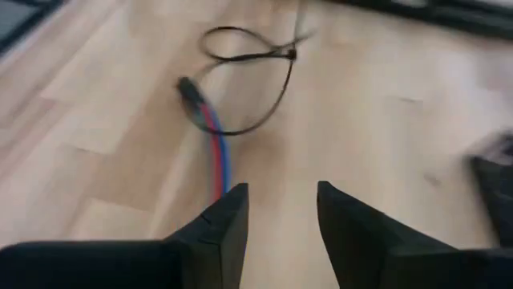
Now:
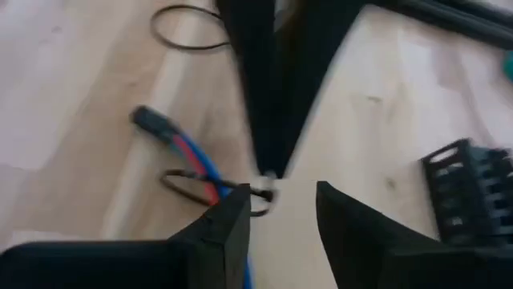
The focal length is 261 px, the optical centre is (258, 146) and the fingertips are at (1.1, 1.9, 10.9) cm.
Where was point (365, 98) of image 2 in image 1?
[401, 100]
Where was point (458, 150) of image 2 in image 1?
[510, 143]
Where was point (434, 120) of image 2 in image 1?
[477, 118]
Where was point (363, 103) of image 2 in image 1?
[399, 105]
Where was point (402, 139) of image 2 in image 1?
[442, 135]
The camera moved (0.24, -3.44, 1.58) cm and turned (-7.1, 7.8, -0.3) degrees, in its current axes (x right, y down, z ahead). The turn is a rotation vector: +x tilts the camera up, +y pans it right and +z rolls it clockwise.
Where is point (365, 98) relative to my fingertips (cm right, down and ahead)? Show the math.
In image 1: (401, 100)
Lens distortion: small
With the camera's turn undone = (401, 100) rotated by (7.1, -7.8, 0.3) degrees = (361, 70)
Parallax in y = 70 − 98 = -28 px
Pixels from centre = 70 − 146 = -76 px
Depth = (focal length × move down − pixels from centre × move ahead) / parallax = (261 × (-3.44) − (-76) × 1.58) / (-28) = (-897.84 − (-120.08)) / (-28) = -777.76 / (-28) = 27.8 cm
Right of the camera = (x − centre x) × depth / focal length = (365 − 258) × 27.8 / 261 = 11.4 cm
Down from the camera = (y − centre y) × depth / focal length = (98 − 146) × 27.8 / 261 = -5.1 cm
Offset = (right, down, depth) − fingertips = (11.4, -5.1, 27.8) − (1.1, 1.9, 10.9) = (10.3, -7.0, 16.9) cm
Would the fingertips close on that exact spot? no
